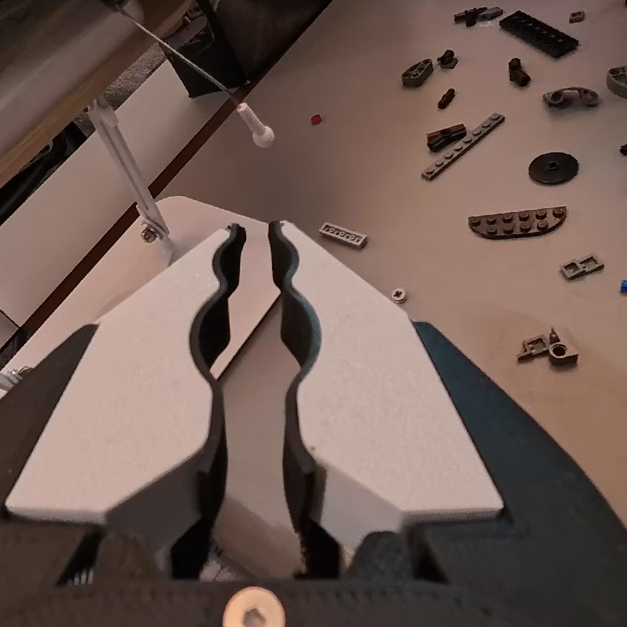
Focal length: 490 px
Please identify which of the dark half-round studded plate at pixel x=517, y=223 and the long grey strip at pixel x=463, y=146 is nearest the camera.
The dark half-round studded plate
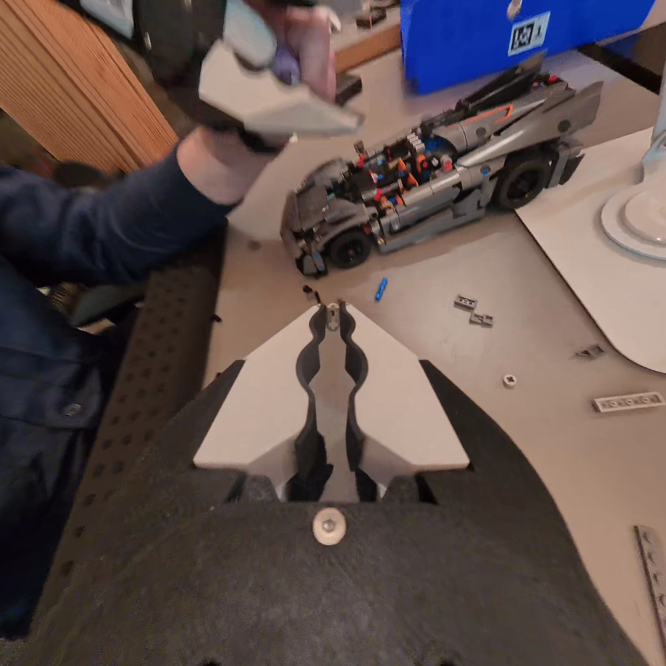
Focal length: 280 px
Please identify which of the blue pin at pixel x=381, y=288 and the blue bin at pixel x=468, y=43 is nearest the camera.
The blue pin
